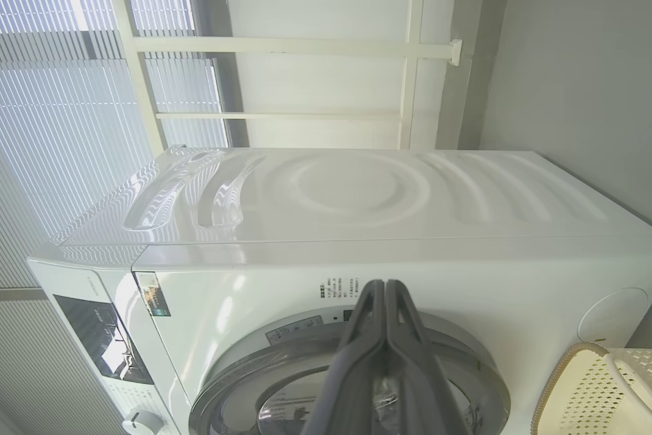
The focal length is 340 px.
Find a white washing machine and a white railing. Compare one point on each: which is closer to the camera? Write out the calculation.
White washing machine: pixel (205, 275), depth ≈ 38.8 cm
White railing: pixel (408, 49), depth ≈ 111.0 cm
Depths: 38.8 < 111.0
Closer to the camera: white washing machine
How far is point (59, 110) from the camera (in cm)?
118.9
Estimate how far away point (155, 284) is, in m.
0.391
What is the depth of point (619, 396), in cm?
53.6
